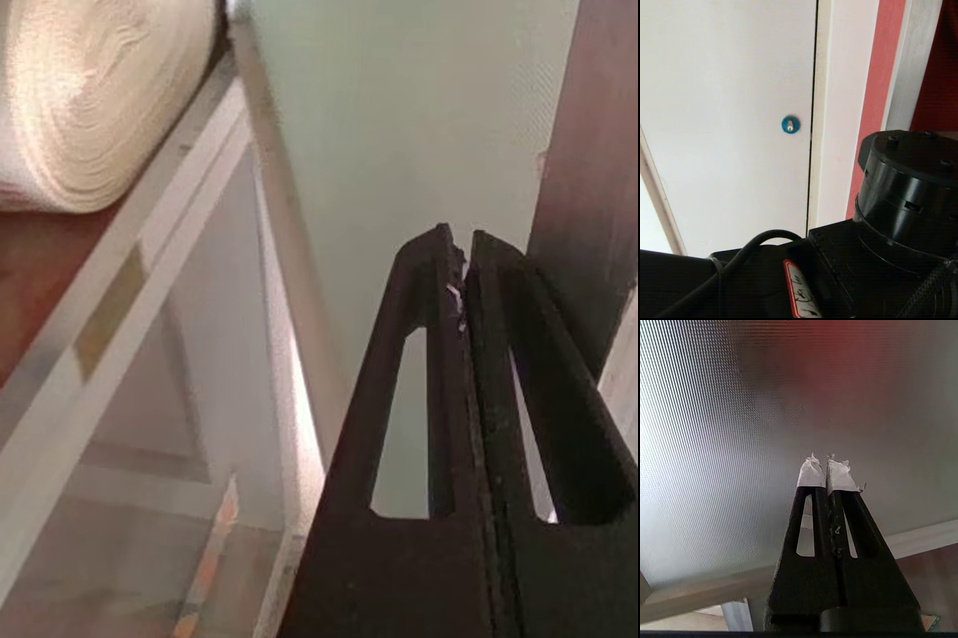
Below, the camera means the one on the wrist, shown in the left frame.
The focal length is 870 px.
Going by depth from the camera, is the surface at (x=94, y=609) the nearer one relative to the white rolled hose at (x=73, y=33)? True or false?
False
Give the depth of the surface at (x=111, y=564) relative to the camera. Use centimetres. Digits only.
62.7
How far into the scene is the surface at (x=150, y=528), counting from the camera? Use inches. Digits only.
27.3
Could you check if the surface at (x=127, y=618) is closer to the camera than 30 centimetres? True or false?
False
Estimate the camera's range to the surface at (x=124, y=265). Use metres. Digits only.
0.565
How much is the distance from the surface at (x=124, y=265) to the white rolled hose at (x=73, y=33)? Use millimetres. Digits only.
143
